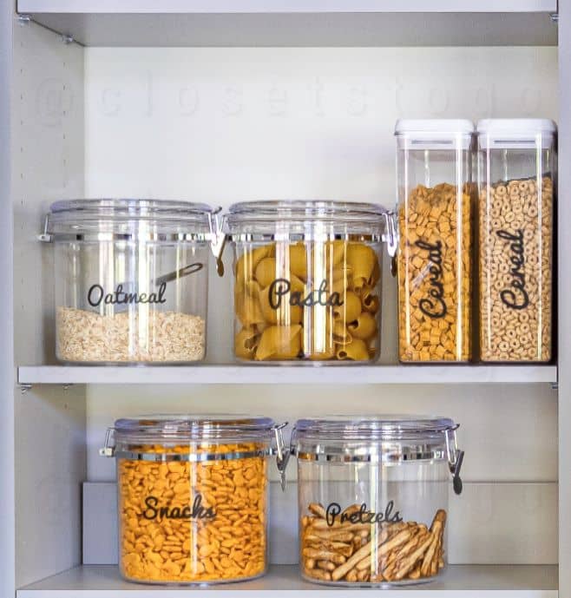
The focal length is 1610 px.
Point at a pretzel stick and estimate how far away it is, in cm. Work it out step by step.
Location: (369, 549)
Edges: (331, 575), (409, 529)
Apparent size = sqrt((409 - 331)**2 + (575 - 529)**2) = 91 px
Actual size ~ 11.4 cm
Depth = focal length * actual size / apparent size = 1610 * 11.4 / 91 = 201.7 cm
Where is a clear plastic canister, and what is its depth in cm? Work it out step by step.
Location: (515, 239)
Edges: (515, 360), (517, 119)
Apparent size = sqrt((517 - 515)**2 + (360 - 119)**2) = 241 px
Actual size ~ 30.4 cm
Depth = focal length * actual size / apparent size = 1610 * 30.4 / 241 = 203.1 cm
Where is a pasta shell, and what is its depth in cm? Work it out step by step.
Location: (361, 263)
Edges: (359, 243), (362, 287)
Apparent size = sqrt((362 - 359)**2 + (287 - 243)**2) = 44 px
Actual size ~ 5.7 cm
Depth = focal length * actual size / apparent size = 1610 * 5.7 / 44 = 208.6 cm
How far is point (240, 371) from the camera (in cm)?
203.6
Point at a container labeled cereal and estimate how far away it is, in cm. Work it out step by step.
Location: (435, 239)
Edges: (435, 120), (435, 361)
Apparent size = 361 - 120 = 241 px
Actual size ~ 30.7 cm
Depth = focal length * actual size / apparent size = 1610 * 30.7 / 241 = 205.1 cm
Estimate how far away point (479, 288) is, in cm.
205.3
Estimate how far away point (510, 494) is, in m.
2.25
